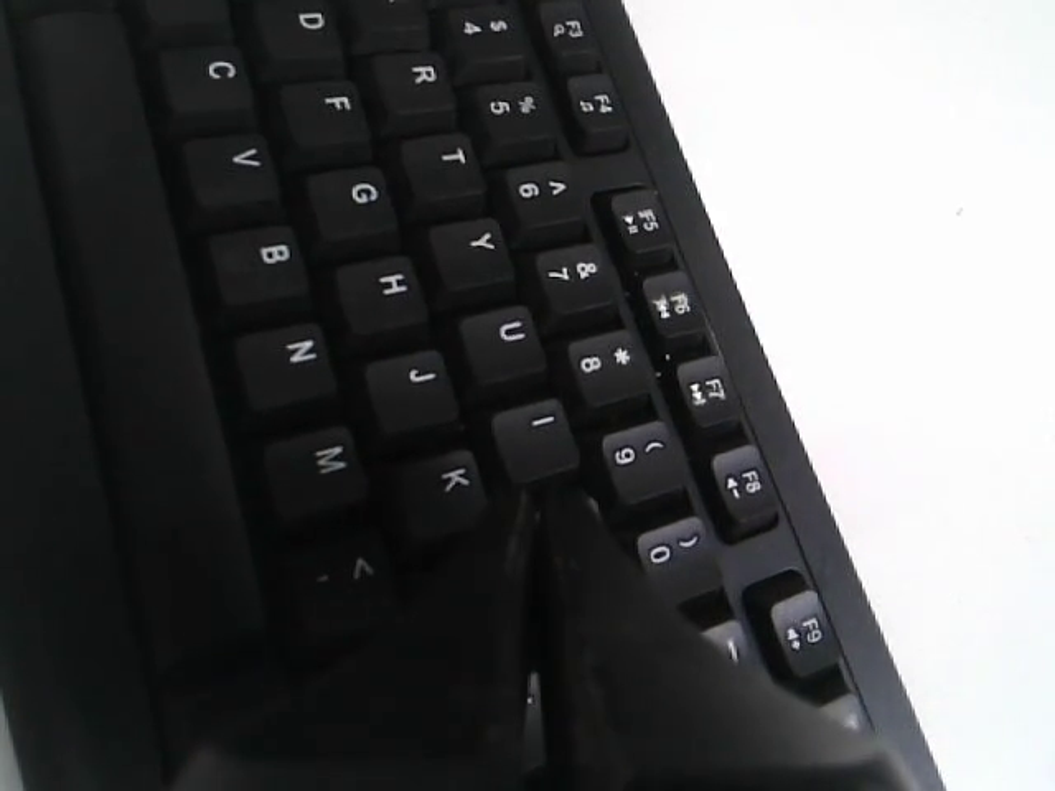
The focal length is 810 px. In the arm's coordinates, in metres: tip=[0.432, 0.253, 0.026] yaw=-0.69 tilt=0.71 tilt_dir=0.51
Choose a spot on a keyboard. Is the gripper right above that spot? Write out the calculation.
Keyboard: at (389, 267)
Where the gripper would land: (497, 592)
Offset right in the picture ≈ -0.021 m
Offset up in the picture ≈ 0.057 m
Picture right, in the arm's axes = (cos(yaw), sin(yaw)) = (cos(-0.69), sin(-0.69)) = (0.771, -0.637)
Picture up, in the arm's axes = (-sin(yaw), cos(yaw)) = (0.637, 0.771)
Move = offset right × picture right + offset up × picture up = -0.021 × (0.771, -0.637) + 0.057 × (0.637, 0.771) = (0.020, 0.057) m
Goal = tip + move = (0.432, 0.253) + (0.020, 0.057) = (0.452, 0.310) m
Distance to move = √(0.020² + 0.057²) = 0.060 m
Lined up (within 0.02 m)? 0.060 ≥ 0.02, so no
